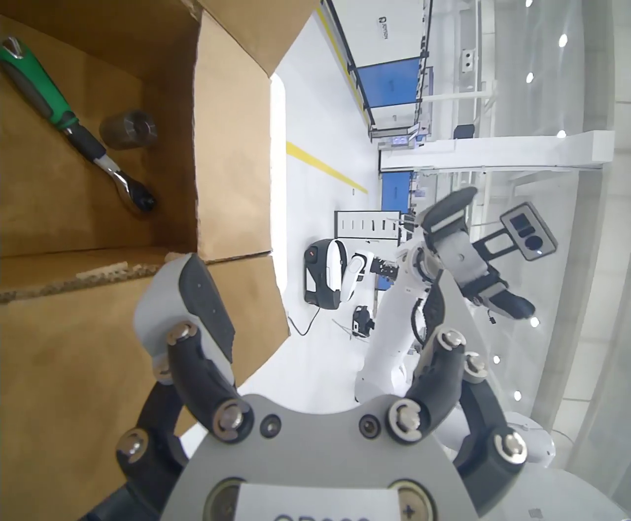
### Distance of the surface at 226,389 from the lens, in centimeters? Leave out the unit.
6.8

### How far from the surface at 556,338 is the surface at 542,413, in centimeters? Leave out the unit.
200.4

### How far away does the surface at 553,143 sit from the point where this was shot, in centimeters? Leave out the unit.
455.6

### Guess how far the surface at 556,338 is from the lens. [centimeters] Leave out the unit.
503.3

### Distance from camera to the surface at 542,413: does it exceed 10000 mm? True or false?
False

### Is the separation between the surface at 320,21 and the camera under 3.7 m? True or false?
True

